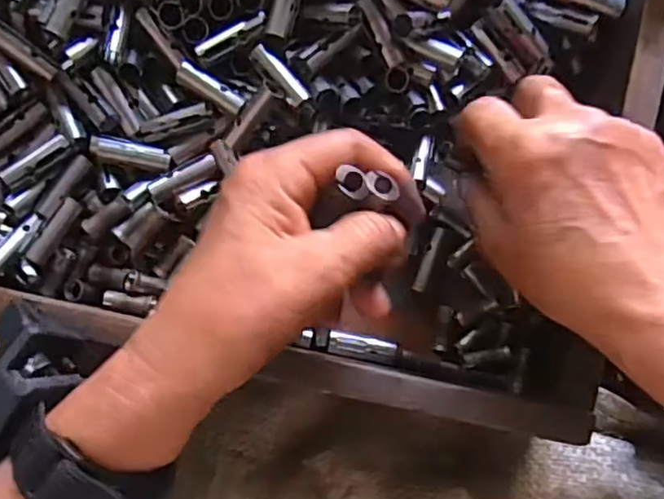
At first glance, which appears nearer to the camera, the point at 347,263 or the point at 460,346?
the point at 347,263

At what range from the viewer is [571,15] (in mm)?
344

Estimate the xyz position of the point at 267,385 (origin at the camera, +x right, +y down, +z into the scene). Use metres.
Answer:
(-0.036, 0.075, 0.349)

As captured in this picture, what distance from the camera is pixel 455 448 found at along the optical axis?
0.358 m

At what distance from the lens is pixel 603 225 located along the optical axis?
0.262 m

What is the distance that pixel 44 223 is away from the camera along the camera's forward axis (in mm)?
319

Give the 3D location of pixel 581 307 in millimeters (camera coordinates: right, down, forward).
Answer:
(100, 24, 267)

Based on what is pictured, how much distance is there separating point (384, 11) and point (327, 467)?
0.239 m

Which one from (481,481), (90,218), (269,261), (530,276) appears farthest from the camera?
(481,481)

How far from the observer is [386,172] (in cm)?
26.2

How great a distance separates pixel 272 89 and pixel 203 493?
0.702 feet

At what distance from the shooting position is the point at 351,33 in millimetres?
330

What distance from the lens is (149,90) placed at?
337 mm

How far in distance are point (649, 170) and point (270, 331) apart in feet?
0.554

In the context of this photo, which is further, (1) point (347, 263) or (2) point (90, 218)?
(2) point (90, 218)

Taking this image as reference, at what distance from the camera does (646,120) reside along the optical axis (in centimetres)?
32.4

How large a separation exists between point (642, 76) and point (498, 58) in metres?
0.068

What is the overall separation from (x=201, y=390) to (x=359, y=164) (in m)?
0.107

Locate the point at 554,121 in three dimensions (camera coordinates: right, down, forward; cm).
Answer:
(8.9, -5.1, 27.1)

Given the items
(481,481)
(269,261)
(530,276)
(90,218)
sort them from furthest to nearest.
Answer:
(481,481), (90,218), (530,276), (269,261)

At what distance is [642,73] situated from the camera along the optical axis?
0.324m

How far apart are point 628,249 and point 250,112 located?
0.179 metres

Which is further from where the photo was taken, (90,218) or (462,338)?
(462,338)
